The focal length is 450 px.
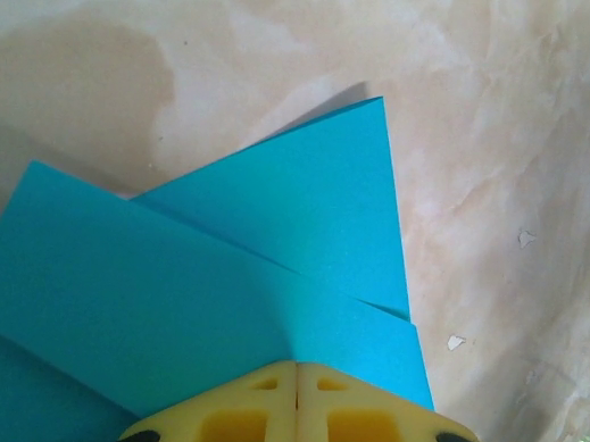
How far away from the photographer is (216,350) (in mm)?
75

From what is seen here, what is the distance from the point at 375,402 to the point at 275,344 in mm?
21

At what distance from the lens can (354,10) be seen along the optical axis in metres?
0.088

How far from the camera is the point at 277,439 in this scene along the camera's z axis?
0.063 metres

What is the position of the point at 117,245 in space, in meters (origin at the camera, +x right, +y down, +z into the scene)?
(-0.025, 0.003, 0.062)

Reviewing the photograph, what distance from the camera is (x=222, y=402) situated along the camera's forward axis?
2.88 inches

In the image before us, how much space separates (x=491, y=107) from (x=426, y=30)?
0.040m

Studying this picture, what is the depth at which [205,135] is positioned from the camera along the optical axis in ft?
0.235

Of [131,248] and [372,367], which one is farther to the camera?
[372,367]

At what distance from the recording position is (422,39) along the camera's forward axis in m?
0.104

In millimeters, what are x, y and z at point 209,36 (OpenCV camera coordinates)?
(-13, -28, 69)

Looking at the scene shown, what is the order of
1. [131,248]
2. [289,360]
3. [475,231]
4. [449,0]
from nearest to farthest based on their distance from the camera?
1. [131,248]
2. [289,360]
3. [449,0]
4. [475,231]

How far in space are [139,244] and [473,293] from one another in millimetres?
116

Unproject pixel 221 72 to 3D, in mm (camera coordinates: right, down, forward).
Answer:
(-12, -24, 71)

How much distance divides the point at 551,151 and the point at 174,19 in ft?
0.506

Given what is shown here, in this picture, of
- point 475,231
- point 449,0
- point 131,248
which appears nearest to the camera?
point 131,248

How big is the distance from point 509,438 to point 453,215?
0.420 ft

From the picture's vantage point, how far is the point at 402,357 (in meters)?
0.110

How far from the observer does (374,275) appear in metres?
0.100

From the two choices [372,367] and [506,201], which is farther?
[506,201]

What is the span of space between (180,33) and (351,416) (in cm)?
6.5

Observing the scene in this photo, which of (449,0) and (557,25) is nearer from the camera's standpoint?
(449,0)

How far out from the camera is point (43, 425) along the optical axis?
62 mm
